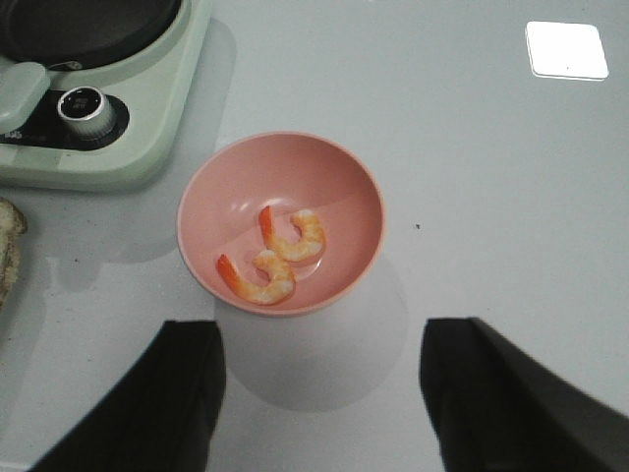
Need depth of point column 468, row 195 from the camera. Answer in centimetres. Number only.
38.5
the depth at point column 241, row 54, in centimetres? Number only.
46.0
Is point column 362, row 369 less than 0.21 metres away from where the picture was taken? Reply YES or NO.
NO
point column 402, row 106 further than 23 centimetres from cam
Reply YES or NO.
YES
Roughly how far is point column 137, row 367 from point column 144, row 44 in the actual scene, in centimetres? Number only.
34.4
